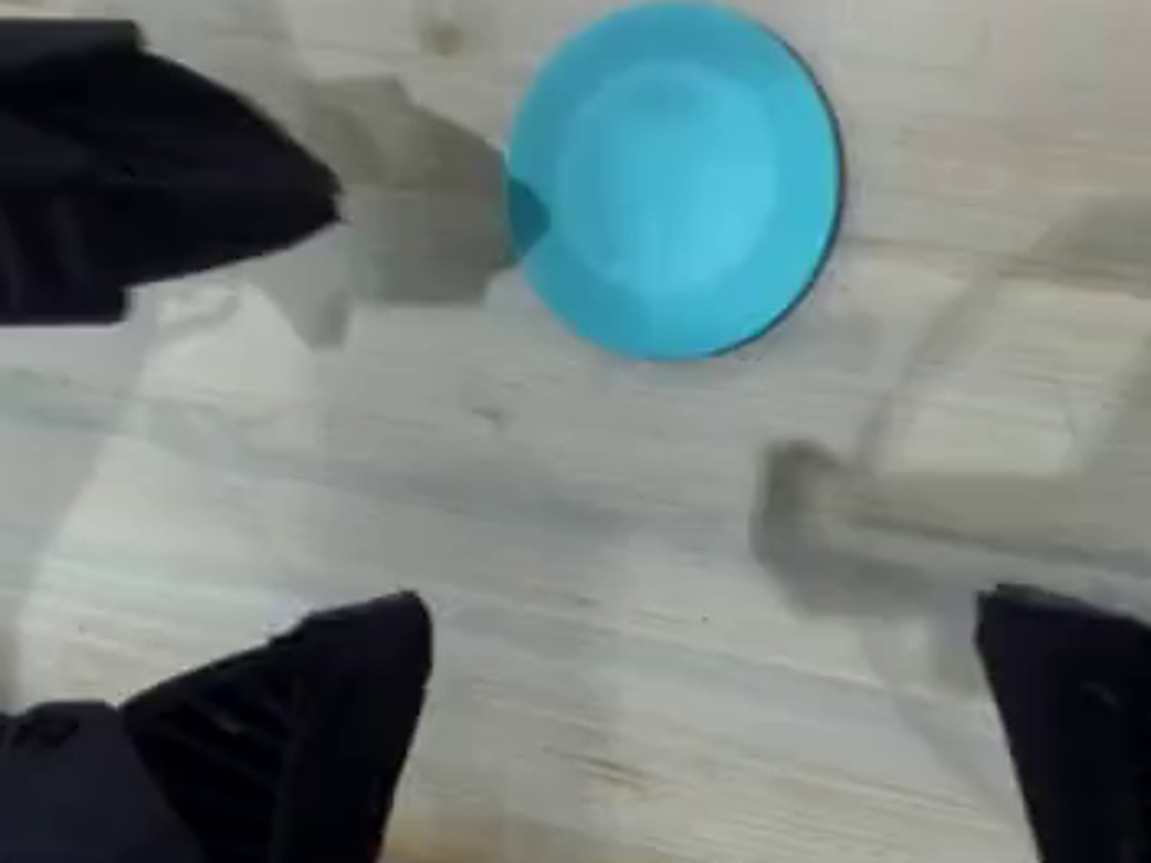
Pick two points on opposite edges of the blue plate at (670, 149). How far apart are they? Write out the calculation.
Physical size: about 11.4 cm
Opposite edges: (509, 180), (841, 180)
Size in pixels = 841 - 509 = 332 px
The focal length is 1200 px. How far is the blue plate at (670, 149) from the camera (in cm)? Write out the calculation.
Depth = focal length * physical size / size in pixels = 1200 * 11.4 / 332 = 41.2 cm
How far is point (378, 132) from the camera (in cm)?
42.6
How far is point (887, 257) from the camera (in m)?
0.392
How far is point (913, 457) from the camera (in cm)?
40.3
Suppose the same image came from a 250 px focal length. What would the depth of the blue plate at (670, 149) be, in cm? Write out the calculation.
Depth = focal length * physical size / size in pixels = 250 * 11.4 / 332 = 8.6 cm
